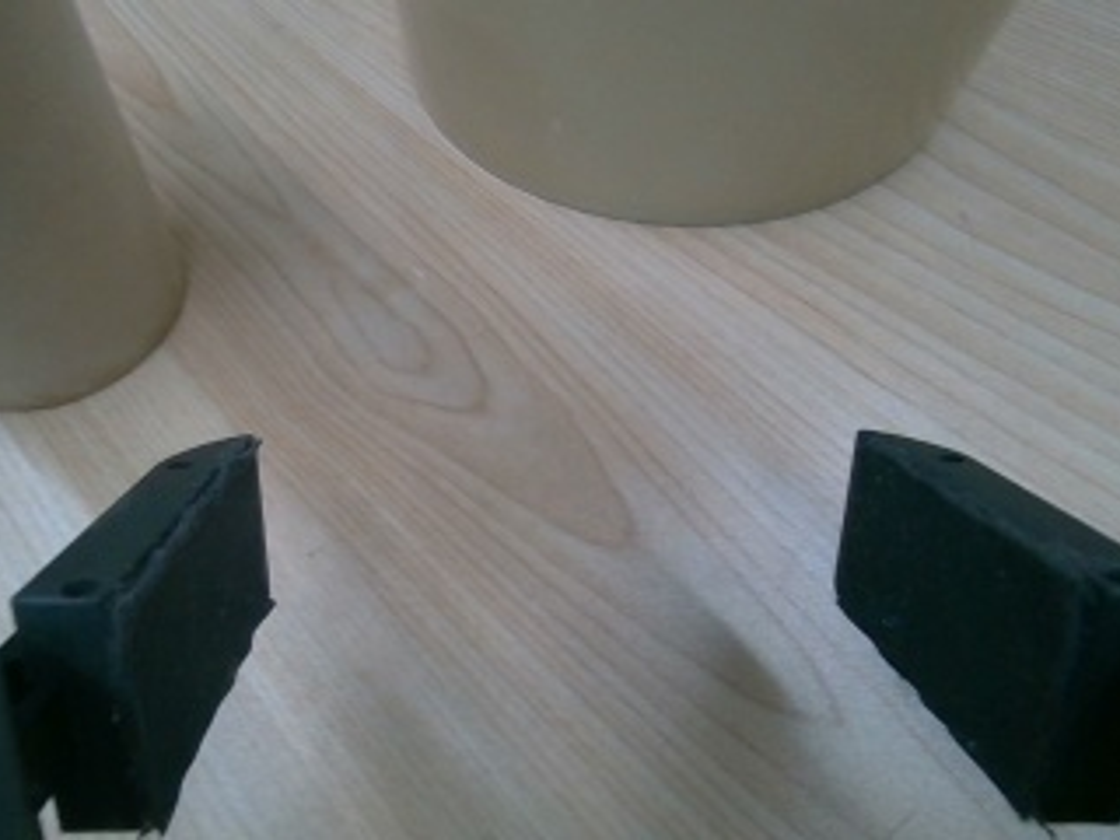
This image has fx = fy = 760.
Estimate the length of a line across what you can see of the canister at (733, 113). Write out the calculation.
Real size ~ 11.0 cm
Endpoints: (428, 113), (943, 113)
Size in pixels = 943 - 428 = 515 px
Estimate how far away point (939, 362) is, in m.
0.141
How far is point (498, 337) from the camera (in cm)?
14.9
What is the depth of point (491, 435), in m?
0.138
